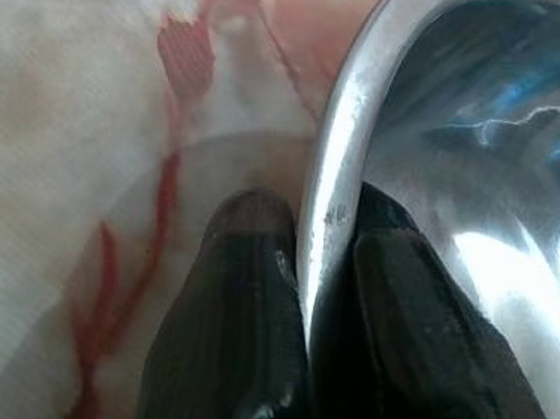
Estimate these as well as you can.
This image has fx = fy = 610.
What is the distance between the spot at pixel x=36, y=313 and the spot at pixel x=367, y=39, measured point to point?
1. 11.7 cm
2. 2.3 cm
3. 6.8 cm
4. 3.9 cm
3. 6.8 cm

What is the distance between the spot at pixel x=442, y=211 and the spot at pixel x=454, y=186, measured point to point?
0.8 cm.

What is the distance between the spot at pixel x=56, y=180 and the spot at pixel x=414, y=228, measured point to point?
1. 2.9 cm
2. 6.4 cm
2. 6.4 cm

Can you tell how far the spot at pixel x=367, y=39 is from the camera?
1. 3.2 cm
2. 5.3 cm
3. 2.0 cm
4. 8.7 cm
4. 8.7 cm

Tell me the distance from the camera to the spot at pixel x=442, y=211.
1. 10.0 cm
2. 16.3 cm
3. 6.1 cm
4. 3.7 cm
2. 16.3 cm

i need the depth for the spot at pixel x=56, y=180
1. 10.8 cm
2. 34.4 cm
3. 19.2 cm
1. 10.8 cm

